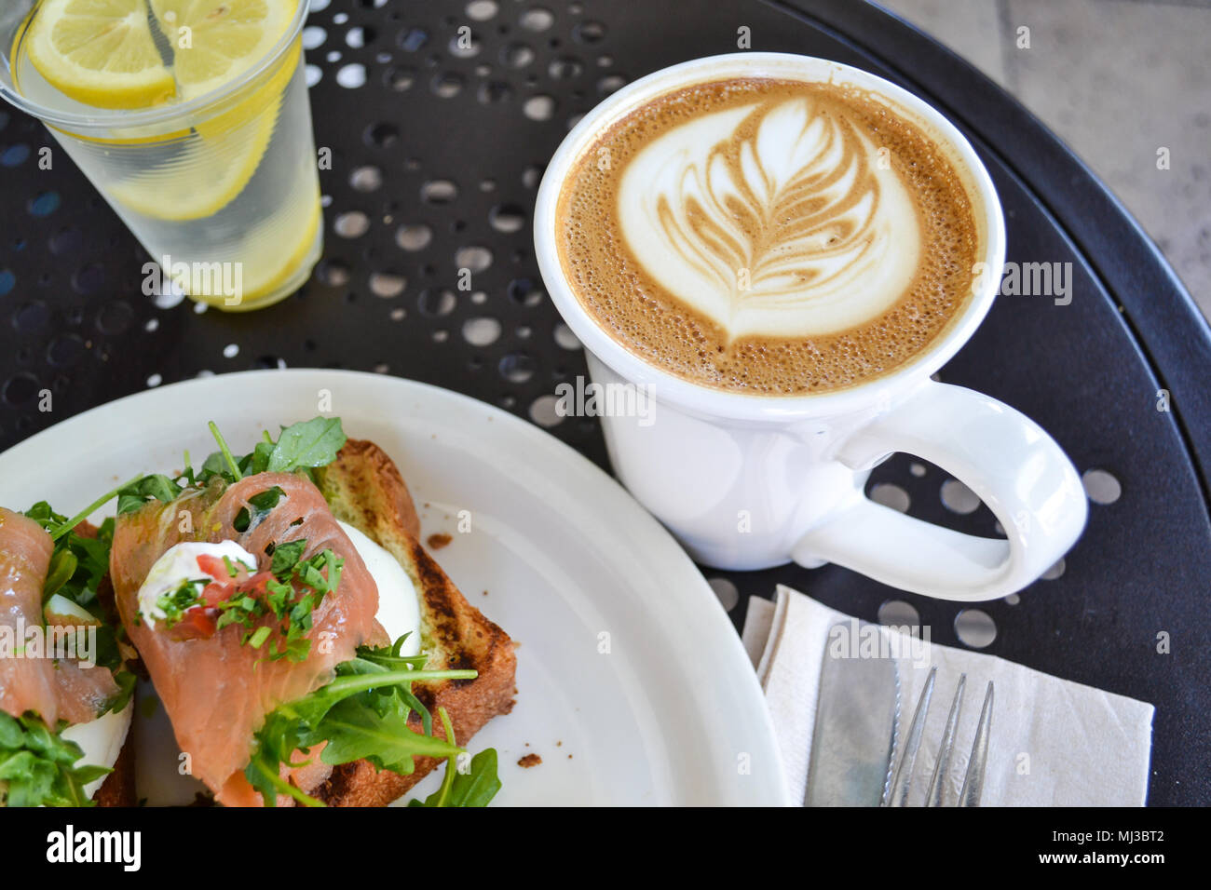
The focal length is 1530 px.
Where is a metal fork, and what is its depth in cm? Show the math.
Position in the image: (944, 751)
Opposite edges: (925, 805), (967, 675)
Size in the image = sqrt((967 - 925)^2 + (805 - 675)^2) = 137 px
Physical size ≈ 3.0 cm
Distance from the camera = focal length * physical size / size in the image = 1530 * 3.0 / 137 = 33.5 cm
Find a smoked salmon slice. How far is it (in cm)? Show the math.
Position in the image: (222, 659)
Opposite edges: (224, 802), (251, 478)
Size in the image = sqrt((251 - 224)^2 + (802 - 478)^2) = 325 px
Physical size ≈ 6.9 cm
Distance from the camera = focal length * physical size / size in the image = 1530 * 6.9 / 325 = 32.5 cm
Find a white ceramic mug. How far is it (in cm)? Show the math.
Position in the image: (830, 435)
Opposite edges: (553, 164), (1024, 585)
Size in the image = sqrt((1024 - 553)^2 + (585 - 164)^2) = 632 px
Physical size ≈ 13.5 cm
Distance from the camera = focal length * physical size / size in the image = 1530 * 13.5 / 632 = 32.7 cm
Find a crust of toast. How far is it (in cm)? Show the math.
Position in the image: (440, 621)
Opposite edges: (378, 447), (436, 763)
Size in the image = sqrt((436 - 378)^2 + (763 - 447)^2) = 321 px
Physical size ≈ 7.5 cm
Distance from the camera = focal length * physical size / size in the image = 1530 * 7.5 / 321 = 35.7 cm
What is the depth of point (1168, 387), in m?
0.380
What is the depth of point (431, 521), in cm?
38.1
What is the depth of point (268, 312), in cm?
41.1
